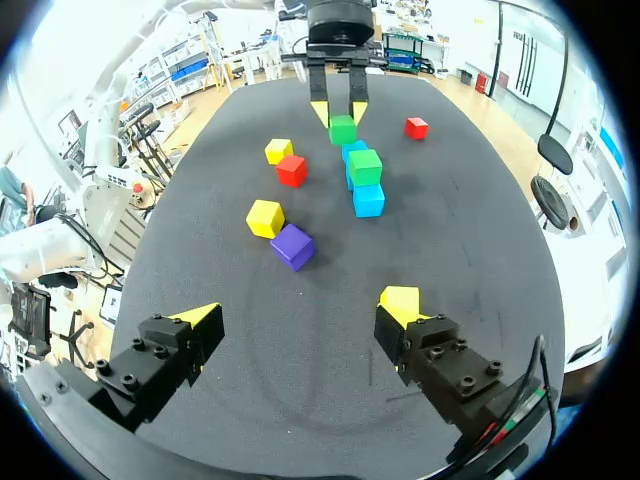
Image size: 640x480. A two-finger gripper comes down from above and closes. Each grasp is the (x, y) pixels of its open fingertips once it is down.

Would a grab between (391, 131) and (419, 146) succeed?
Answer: No

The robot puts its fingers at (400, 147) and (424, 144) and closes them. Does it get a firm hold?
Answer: No

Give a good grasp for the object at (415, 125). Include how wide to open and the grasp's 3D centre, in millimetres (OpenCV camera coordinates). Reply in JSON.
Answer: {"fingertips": [[401, 125], [428, 139]], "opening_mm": 59, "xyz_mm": [198, -183, 316]}

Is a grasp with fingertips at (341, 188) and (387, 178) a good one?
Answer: Yes

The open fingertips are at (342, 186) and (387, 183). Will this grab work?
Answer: Yes

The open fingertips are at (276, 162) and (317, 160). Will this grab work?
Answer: No

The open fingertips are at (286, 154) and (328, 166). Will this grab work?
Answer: No

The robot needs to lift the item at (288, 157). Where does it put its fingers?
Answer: [[270, 169], [317, 183]]

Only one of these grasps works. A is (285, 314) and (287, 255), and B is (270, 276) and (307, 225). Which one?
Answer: B

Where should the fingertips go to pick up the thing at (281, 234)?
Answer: [[275, 272], [313, 233]]

